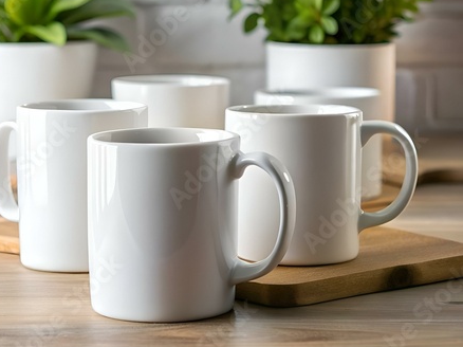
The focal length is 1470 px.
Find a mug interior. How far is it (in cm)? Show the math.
Location: (163, 135)
Edges: (91, 137), (235, 135)
Size in pixels = sqrt((235 - 91)^2 + (137 - 135)^2) = 144 px
Real size: about 8.2 cm
Depth = focal length * real size / size in pixels = 1470 * 8.2 / 144 = 83.7 cm
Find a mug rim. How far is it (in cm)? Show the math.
Location: (162, 143)
Edges: (88, 138), (238, 135)
Size in pixels = sqrt((238 - 88)^2 + (138 - 135)^2) = 150 px
Real size: about 8.3 cm
Depth = focal length * real size / size in pixels = 1470 * 8.3 / 150 = 81.3 cm
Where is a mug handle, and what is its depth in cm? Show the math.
Location: (284, 205)
Edges: (263, 274), (272, 156)
Size in pixels = sqrt((272 - 263)^2 + (274 - 156)^2) = 118 px
Real size: about 6.5 cm
Depth = focal length * real size / size in pixels = 1470 * 6.5 / 118 = 81.0 cm
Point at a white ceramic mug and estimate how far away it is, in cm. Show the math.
Location: (172, 221)
Edges: (132, 318), (210, 130)
Size in pixels = sqrt((210 - 132)^2 + (318 - 130)^2) = 204 px
Real size: about 11.0 cm
Depth = focal length * real size / size in pixels = 1470 * 11.0 / 204 = 79.3 cm
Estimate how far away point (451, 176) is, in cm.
124.9
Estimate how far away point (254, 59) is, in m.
1.505
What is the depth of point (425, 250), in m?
0.913
